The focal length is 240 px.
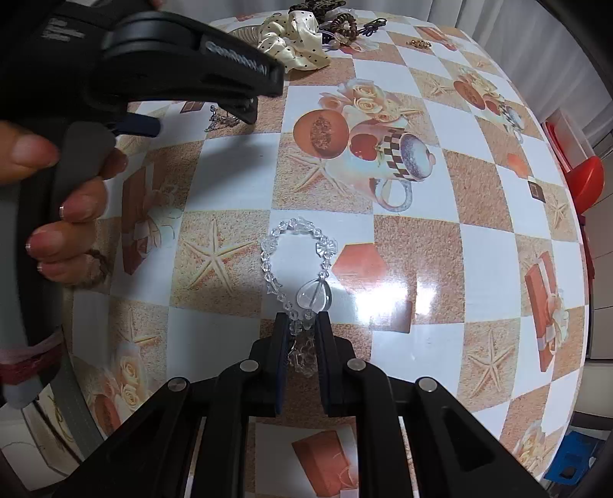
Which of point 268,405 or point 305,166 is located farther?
point 305,166

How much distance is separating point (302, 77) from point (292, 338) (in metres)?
0.222

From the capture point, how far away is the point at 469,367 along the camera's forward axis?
0.371ft

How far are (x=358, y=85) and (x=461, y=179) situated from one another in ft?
0.409

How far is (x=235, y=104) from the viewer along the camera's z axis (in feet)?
0.347

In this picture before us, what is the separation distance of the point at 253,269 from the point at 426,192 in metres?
0.125

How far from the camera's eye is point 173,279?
139 millimetres

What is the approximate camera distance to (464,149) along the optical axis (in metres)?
0.147

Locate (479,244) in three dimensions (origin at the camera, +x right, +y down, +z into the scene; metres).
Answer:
(0.125, -0.012, 0.130)

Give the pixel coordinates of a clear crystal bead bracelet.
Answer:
(297, 261)

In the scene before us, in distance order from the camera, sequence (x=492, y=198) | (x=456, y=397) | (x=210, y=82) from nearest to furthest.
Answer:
1. (x=210, y=82)
2. (x=456, y=397)
3. (x=492, y=198)

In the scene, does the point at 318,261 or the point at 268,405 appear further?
the point at 318,261

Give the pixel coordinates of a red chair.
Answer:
(582, 180)

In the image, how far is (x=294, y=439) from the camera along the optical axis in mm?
112

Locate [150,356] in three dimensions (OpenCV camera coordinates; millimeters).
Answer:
(-102, 65, 128)

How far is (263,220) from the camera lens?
0.468ft

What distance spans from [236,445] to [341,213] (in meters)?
0.129

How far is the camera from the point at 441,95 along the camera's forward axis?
163mm

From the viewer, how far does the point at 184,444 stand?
0.149 ft
